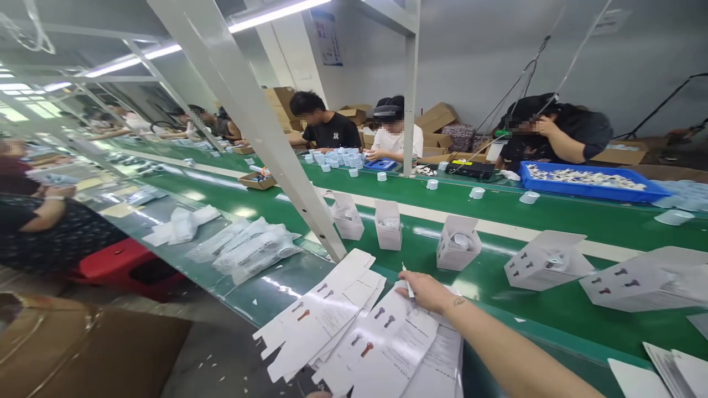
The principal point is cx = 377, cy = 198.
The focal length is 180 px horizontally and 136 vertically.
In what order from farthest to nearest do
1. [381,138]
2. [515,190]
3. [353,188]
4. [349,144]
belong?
1. [349,144]
2. [381,138]
3. [353,188]
4. [515,190]

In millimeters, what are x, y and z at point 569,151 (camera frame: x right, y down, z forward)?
(985, -323, 897)

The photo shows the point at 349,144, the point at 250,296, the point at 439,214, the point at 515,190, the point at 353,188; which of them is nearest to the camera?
the point at 250,296

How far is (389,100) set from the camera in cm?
99.4

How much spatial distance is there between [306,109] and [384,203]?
4.206 feet

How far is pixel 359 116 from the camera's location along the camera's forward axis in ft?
10.280

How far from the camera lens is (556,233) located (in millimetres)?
391

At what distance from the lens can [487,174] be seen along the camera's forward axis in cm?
99.5

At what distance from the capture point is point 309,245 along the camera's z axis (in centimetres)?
63.7

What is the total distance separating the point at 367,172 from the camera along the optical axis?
1.118 metres

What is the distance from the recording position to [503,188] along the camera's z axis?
0.896 meters

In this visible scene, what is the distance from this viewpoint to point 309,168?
138.8cm

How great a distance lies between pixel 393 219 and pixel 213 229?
2.899 feet

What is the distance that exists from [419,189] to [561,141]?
77.1 cm

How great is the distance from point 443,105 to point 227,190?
3.318m

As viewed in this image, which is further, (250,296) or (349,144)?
(349,144)

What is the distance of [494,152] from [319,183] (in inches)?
45.54

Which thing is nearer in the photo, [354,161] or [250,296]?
[250,296]

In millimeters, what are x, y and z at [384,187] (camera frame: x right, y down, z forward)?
(42, -90, 1067)

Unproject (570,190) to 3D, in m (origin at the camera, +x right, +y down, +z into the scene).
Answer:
(0.875, -0.049, 0.794)

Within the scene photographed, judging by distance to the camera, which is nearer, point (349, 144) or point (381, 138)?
point (381, 138)

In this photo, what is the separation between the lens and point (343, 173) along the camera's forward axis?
1187mm

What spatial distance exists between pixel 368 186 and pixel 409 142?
0.423 meters
